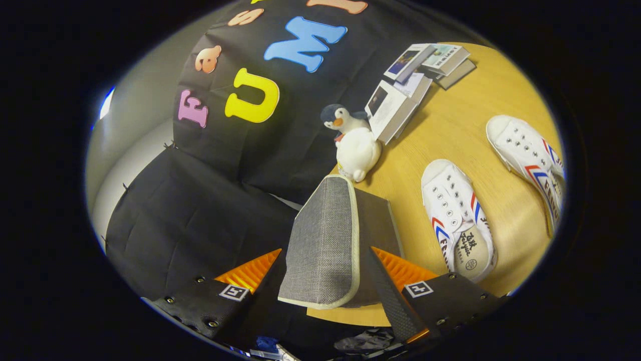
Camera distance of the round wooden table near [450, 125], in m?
0.260
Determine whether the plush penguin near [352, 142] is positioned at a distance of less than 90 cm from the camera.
yes
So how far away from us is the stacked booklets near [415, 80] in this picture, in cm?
31.6
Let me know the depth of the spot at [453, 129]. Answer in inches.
9.9
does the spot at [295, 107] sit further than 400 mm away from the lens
yes
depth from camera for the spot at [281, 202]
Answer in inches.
44.7
